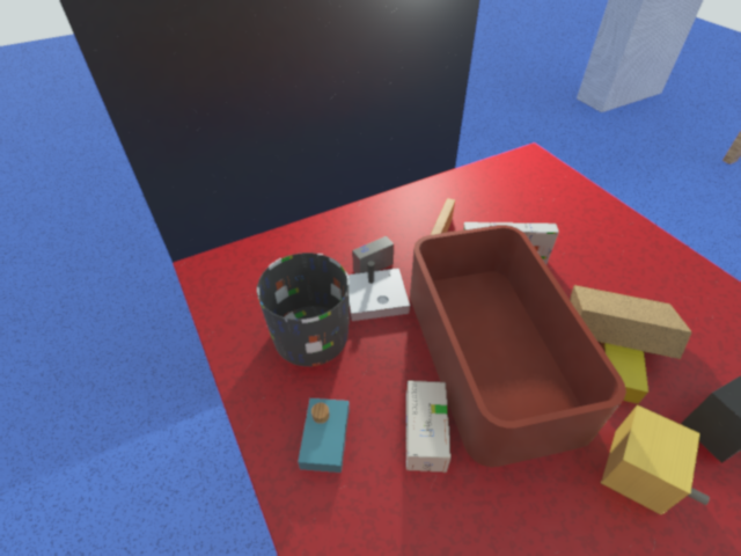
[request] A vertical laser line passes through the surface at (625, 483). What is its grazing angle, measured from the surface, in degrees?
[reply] 0
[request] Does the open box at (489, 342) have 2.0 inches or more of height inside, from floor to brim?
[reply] Yes
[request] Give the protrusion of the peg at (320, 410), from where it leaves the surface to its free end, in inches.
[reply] 0.5
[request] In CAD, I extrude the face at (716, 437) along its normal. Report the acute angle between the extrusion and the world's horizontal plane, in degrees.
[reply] 0
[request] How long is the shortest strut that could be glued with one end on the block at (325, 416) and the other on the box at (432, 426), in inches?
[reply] 2.9
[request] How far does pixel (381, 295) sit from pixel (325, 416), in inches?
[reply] 8.8
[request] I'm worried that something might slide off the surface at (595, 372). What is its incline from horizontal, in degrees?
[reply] 90
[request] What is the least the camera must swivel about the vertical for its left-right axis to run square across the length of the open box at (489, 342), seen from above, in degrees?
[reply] 12
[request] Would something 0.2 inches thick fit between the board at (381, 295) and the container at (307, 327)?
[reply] Yes
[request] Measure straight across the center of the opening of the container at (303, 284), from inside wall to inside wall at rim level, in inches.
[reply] 4.7
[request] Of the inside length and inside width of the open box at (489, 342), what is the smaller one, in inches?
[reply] 6.2
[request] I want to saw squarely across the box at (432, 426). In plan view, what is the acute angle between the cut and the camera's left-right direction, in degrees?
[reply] 3
